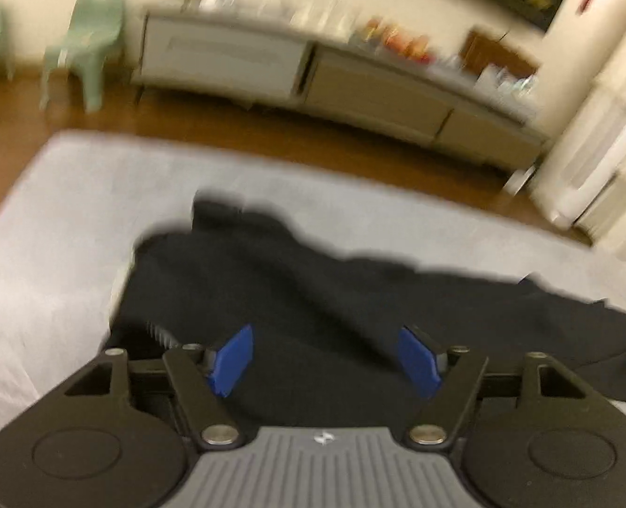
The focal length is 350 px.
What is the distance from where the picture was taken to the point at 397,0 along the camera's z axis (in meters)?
1.19

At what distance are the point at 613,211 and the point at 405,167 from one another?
1.39 meters

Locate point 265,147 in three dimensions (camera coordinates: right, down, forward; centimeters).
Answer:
(-17.4, -38.9, 122.5)

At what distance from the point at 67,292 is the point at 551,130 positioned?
227.6cm

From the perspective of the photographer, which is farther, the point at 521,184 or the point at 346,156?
the point at 521,184

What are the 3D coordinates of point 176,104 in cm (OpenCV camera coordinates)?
(-57.5, -61.8, 128.1)

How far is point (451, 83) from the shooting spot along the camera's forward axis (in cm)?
116.9

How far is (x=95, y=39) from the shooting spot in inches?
40.63

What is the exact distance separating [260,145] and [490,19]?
1.24 meters

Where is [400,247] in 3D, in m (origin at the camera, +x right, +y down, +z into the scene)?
(0.106, -0.008, 0.413)

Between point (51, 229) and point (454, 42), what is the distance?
1695mm

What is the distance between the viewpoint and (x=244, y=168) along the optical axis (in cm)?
42.7

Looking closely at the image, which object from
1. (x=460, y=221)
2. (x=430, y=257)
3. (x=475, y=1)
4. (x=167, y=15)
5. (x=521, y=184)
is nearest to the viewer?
(x=430, y=257)

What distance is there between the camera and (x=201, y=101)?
1344 millimetres

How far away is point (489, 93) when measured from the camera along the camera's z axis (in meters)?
1.19

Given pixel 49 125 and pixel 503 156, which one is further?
pixel 503 156

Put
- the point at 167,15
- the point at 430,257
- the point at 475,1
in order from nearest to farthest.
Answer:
the point at 430,257
the point at 167,15
the point at 475,1

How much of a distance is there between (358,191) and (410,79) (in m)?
0.95

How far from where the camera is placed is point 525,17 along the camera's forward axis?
1094mm

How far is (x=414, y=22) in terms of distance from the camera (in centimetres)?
126.2

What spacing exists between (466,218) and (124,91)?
4.895ft

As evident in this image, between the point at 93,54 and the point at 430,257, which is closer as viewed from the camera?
the point at 430,257

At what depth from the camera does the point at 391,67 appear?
1.13 meters
